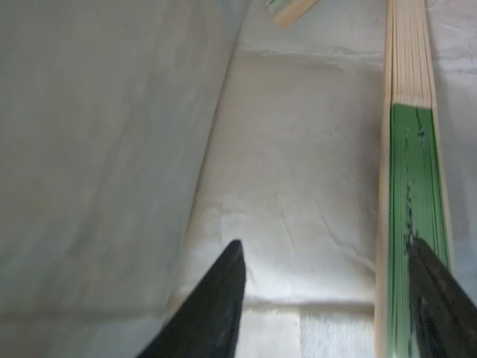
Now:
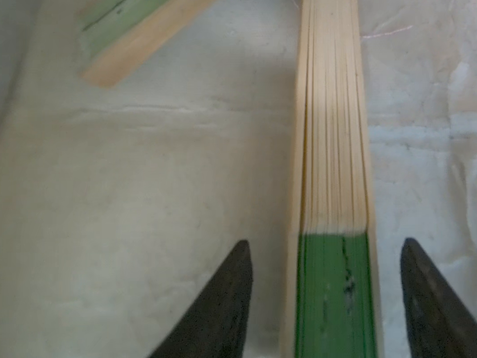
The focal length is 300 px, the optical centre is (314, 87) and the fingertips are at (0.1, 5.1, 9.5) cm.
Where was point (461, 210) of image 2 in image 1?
out of view
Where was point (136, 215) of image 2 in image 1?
[297, 102]
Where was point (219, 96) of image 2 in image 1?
[338, 46]
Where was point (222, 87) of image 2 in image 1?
[339, 41]
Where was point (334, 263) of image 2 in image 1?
[412, 119]
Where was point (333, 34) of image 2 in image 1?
[408, 3]
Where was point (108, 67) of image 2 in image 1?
[285, 15]
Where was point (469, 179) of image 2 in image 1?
out of view
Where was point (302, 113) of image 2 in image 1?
[389, 40]
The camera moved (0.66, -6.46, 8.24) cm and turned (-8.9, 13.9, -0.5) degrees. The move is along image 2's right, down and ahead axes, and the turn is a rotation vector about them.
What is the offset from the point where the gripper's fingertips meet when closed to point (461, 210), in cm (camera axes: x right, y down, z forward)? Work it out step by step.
In image 1: out of view, so can't triangulate
Estimated depth ≈ 11.9 cm
Right of the camera ≈ 5.8 cm
Down from the camera ≈ 4.5 cm
Offset = (right, down, depth) - fingertips = (5.8, 4.5, 11.9) - (0.1, 5.1, 9.5) = (5.7, -0.6, 2.4) cm
Between the fingers? no
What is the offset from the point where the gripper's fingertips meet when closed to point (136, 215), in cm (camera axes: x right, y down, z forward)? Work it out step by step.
In image 1: (297, 102)
Lens distortion: small
Without the rotation = (297, 102) rotated by (8.9, -13.9, 0.5) degrees = (221, 54)
Shift in y = 54 - 215 = -161 px
Pixels from centre = 54 - 87 = -33 px
Depth = (focal length * move down - pixels from centre * move ahead) / shift = (300 * (-6.46) - (-33) * 8.24) / (-161) = (-1938 - (-271.92)) / (-161) = -1666.08 / (-161) = 10.3 cm
Right of the camera ≈ -6.1 cm
Down from the camera ≈ 4.2 cm
Offset = (right, down, depth) - fingertips = (-6.1, 4.2, 10.3) - (0.1, 5.1, 9.5) = (-6.2, -0.9, 0.8) cm
Between the fingers? no
